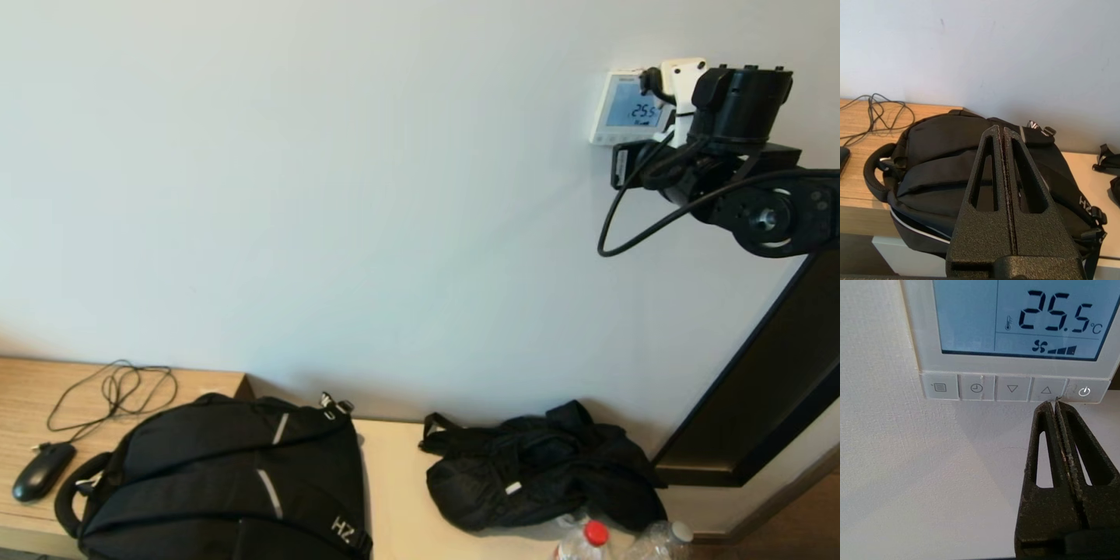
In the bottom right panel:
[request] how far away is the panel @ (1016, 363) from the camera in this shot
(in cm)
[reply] 9.5 cm
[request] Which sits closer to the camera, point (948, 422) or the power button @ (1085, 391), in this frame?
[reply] the power button @ (1085, 391)
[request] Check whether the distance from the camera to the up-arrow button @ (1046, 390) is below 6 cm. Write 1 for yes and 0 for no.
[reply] 0
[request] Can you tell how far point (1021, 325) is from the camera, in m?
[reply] 0.084 m
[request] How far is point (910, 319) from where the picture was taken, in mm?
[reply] 86 mm
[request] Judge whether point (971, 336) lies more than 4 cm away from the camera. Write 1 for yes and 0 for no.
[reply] 1
